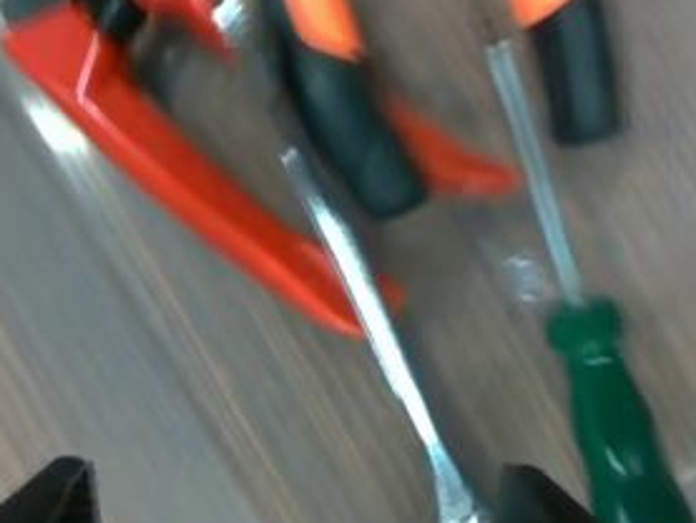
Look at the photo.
- Estimate the real-world distance between the surface at (307, 207) and the surface at (451, 489).
A) 7.1 cm
B) 13.5 cm
- A)
- which one is more distant the surface at (56, 44) or the surface at (451, 489)
A) the surface at (56, 44)
B) the surface at (451, 489)
- B)
- Compute the depth of the surface at (621, 433) in camera coordinates.
A) 7.5 cm
B) 16.4 cm
C) 11.1 cm
- B)
- is the surface at (322, 418) further away than 25 cm from cam
A) No
B) Yes
- A)
- Let me know the depth of the surface at (164, 511).
A) 30.2 cm
B) 20.1 cm
C) 45.5 cm
- B)
